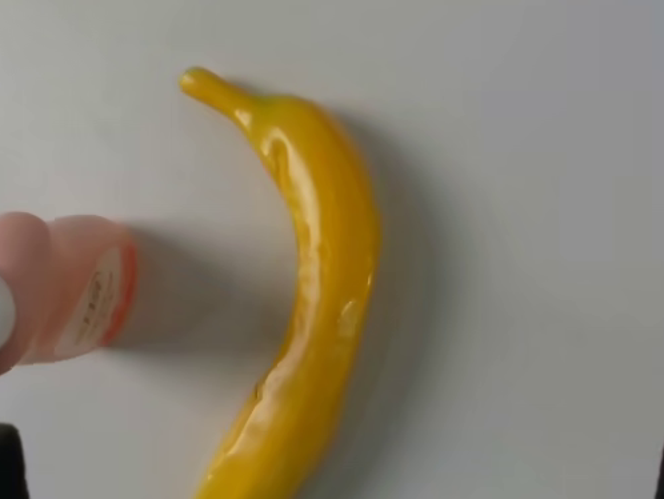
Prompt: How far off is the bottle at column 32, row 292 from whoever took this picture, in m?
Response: 0.246 m

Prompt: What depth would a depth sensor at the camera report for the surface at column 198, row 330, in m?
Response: 0.340 m

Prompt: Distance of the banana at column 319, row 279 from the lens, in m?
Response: 0.308 m

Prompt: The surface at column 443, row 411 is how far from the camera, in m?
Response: 0.336 m

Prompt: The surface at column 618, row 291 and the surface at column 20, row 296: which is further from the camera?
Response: the surface at column 618, row 291

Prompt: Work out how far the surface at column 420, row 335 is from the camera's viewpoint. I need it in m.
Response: 0.336 m

